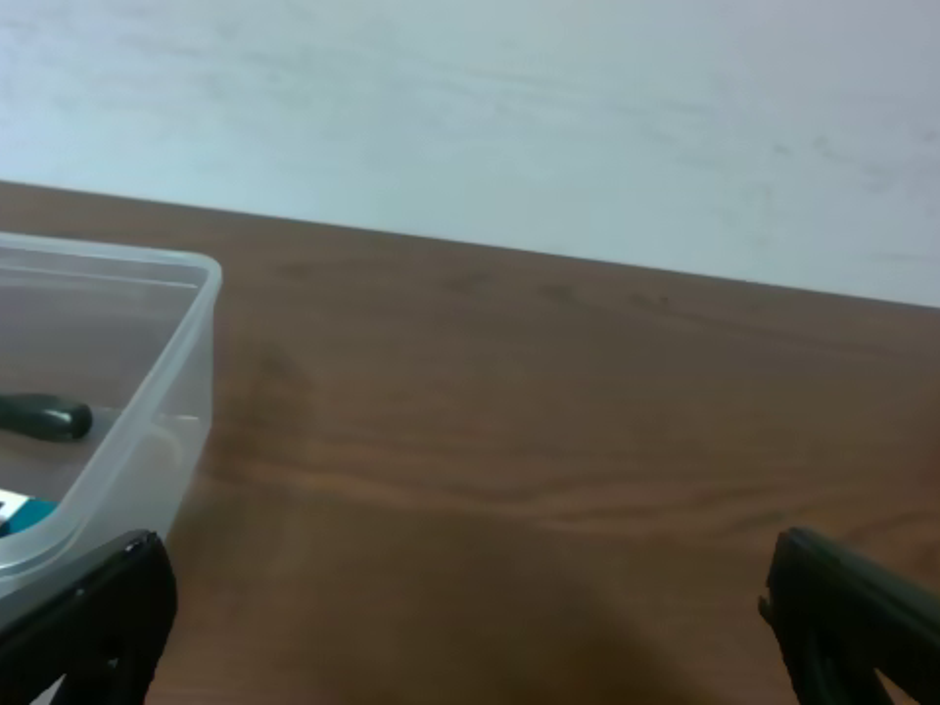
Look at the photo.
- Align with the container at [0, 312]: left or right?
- left
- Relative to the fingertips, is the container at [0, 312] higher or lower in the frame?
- higher
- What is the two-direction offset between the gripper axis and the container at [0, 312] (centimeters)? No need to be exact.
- left: 24 centimeters, then down: 5 centimeters
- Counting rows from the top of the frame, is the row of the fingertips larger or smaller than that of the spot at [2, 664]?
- smaller
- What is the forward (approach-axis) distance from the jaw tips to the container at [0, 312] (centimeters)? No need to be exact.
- approximately 23 centimeters
